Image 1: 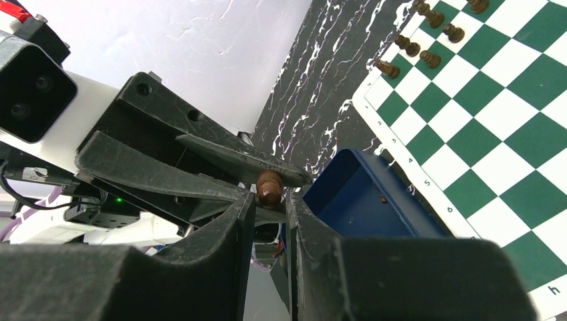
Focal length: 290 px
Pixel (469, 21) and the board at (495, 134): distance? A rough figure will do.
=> 14 centimetres
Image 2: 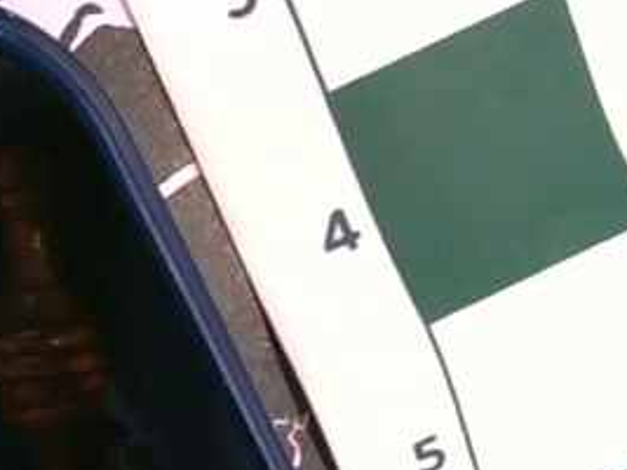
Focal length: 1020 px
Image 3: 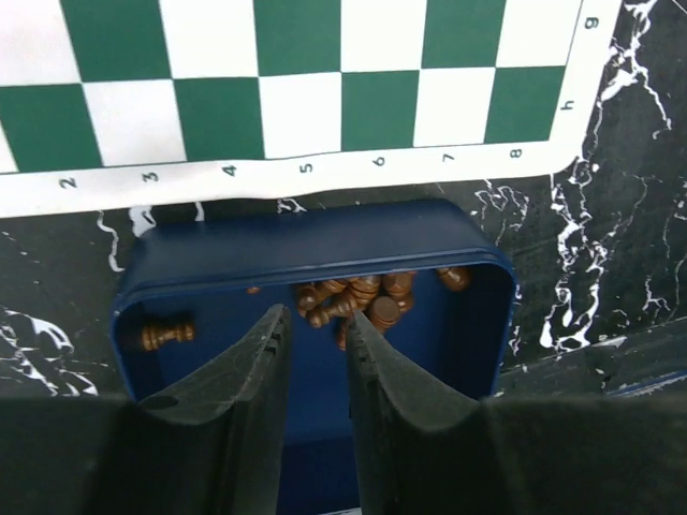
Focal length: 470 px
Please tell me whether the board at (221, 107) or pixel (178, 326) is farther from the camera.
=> pixel (178, 326)
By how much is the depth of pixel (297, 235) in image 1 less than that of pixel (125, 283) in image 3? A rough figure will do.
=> 10 centimetres
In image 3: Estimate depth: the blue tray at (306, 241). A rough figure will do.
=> 21 centimetres
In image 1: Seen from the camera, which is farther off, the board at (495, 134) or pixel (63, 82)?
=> the board at (495, 134)
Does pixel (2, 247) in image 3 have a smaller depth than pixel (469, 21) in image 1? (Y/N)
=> Y
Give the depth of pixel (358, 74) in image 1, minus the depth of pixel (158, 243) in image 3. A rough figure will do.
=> 24 centimetres
